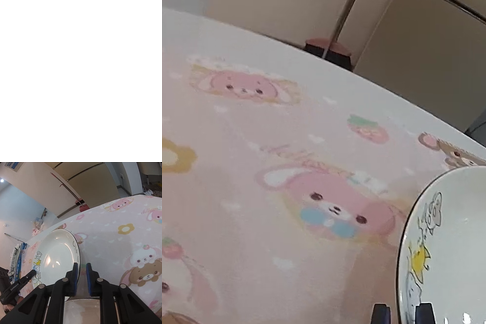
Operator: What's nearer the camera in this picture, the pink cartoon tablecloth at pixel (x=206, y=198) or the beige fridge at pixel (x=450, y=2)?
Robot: the pink cartoon tablecloth
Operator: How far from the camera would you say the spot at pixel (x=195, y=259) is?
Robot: around 0.12 m
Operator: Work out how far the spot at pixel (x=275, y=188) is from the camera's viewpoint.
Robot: around 0.16 m
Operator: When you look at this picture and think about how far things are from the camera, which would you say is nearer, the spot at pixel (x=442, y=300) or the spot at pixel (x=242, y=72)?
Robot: the spot at pixel (x=442, y=300)
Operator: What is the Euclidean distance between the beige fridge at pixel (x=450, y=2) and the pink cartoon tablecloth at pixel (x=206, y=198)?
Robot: around 0.93 m
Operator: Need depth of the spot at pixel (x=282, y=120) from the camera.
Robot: around 0.19 m
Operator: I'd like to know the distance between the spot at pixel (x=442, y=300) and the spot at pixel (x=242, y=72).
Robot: around 0.20 m
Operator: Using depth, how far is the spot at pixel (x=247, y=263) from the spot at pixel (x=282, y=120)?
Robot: around 0.10 m
